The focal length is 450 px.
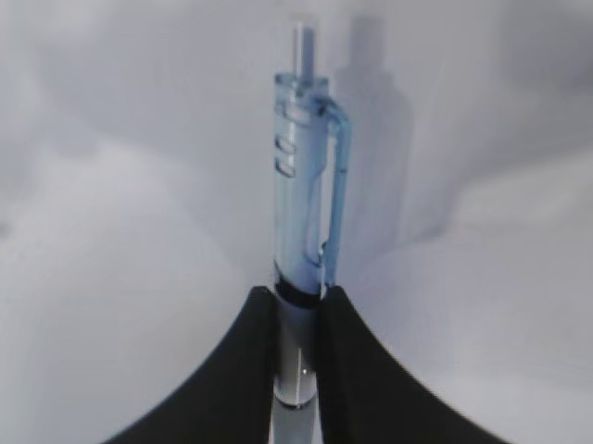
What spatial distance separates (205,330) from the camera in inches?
5.69

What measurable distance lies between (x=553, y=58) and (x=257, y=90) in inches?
2.71

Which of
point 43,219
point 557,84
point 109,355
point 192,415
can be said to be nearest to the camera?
point 192,415

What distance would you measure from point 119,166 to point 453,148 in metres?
0.087

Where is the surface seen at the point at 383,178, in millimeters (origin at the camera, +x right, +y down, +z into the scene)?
(22, -7, 120)

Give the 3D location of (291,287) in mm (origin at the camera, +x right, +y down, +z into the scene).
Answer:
(-2, 20, 109)

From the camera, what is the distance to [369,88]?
0.359 feet

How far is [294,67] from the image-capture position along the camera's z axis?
0.105m

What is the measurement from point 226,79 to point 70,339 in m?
0.100

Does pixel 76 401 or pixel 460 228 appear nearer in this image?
pixel 460 228

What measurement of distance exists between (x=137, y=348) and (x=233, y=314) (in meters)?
0.035

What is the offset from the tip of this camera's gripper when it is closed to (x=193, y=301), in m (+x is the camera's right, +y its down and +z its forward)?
(-0.031, 0.004, 0.019)

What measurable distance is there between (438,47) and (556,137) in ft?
0.125

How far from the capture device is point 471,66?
0.106 metres

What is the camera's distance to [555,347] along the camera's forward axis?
143 millimetres

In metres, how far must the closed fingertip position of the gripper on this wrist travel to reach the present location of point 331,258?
0.016

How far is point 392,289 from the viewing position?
13.5 centimetres

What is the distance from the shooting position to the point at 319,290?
112mm

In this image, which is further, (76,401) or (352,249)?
(76,401)

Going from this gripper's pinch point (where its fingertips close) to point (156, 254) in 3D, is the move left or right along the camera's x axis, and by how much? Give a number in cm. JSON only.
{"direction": "left", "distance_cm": 4.0}

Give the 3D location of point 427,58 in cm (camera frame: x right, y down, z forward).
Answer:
(3.0, -3.4, 10.6)

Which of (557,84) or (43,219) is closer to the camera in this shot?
(557,84)

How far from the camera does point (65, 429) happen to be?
16.7cm

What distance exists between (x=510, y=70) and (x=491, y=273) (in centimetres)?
5.7

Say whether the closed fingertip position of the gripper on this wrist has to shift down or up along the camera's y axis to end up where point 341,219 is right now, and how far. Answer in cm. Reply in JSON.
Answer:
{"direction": "up", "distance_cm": 2.1}

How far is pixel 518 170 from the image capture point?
0.118 m

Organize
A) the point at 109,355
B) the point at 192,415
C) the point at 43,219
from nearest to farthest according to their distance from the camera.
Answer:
the point at 192,415, the point at 43,219, the point at 109,355
